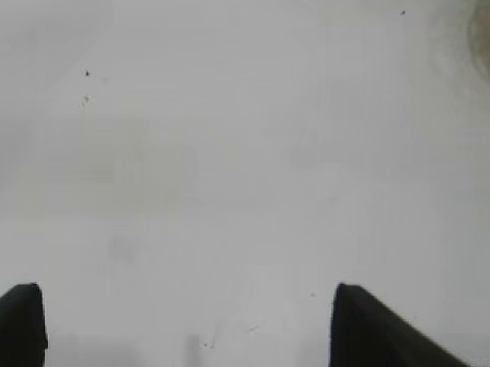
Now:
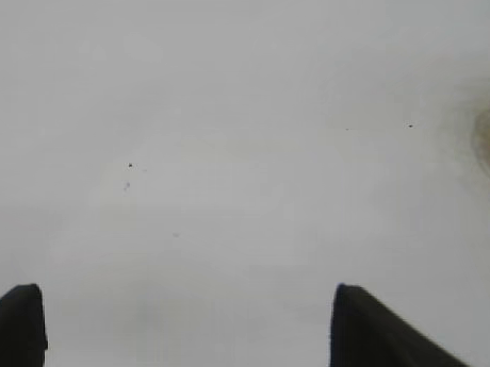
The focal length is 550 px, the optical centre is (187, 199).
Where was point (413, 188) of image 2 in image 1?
[399, 92]
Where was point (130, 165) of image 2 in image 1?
[87, 74]
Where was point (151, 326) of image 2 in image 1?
[122, 255]
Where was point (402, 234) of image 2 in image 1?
[383, 147]
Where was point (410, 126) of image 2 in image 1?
[402, 13]
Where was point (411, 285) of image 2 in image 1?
[388, 203]
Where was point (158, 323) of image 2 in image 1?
[128, 253]
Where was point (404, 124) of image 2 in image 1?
[395, 12]
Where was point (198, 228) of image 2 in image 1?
[167, 146]
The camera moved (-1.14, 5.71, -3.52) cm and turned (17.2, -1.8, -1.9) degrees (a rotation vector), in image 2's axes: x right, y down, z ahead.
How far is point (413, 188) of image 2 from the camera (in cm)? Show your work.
In image 1: (399, 92)
Lens distortion: small
Without the rotation = (399, 92) rotated by (-17.2, 1.8, 1.9) degrees = (417, 266)
Shift in y = 266 − 188 = 78 px
Pixels from centre = 266 − 199 = 67 px
Depth = (focal length × move down − pixels from centre × move ahead) / shift = (550 × 5.71 − 67 × (-3.52)) / 78 = (3140.5 − (-235.84)) / 78 = 3376.34 / 78 = 43.3 cm
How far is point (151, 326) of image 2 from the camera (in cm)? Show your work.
In image 1: (122, 255)
Lens distortion: small
Without the rotation = (122, 255) rotated by (-17.2, 1.8, 1.9) degrees = (130, 430)
Shift in y = 430 − 326 = 104 px
Pixels from centre = 430 − 199 = 231 px
Depth = (focal length × move down − pixels from centre × move ahead) / shift = (550 × 5.71 − 231 × (-3.52)) / 104 = (3140.5 − (-813.12)) / 104 = 3953.62 / 104 = 38.0 cm
